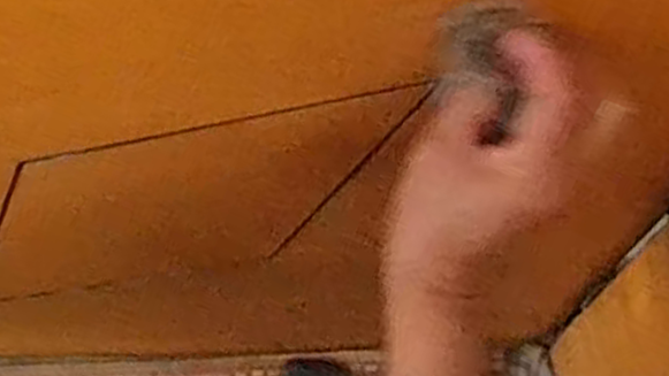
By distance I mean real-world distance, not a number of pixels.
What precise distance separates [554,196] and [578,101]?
0.139 ft

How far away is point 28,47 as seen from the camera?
0.456 metres

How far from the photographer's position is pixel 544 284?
78.1 centimetres

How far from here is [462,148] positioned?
0.403 meters

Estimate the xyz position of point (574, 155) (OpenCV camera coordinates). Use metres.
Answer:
(0.102, -0.014, 0.387)

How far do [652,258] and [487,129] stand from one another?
265mm

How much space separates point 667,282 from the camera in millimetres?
595

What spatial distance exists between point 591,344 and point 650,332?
0.086 meters

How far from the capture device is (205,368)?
2.505 ft

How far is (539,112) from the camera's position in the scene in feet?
1.270

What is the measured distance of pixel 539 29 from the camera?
0.385 m

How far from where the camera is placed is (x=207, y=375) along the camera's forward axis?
2.490 ft

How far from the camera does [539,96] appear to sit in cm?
38.6

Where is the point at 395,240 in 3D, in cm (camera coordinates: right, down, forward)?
(2.8, 2.5, 42.0)

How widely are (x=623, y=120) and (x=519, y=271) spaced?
423 mm

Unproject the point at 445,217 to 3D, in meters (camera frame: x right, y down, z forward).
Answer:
(0.050, 0.013, 0.407)

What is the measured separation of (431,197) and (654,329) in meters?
0.281
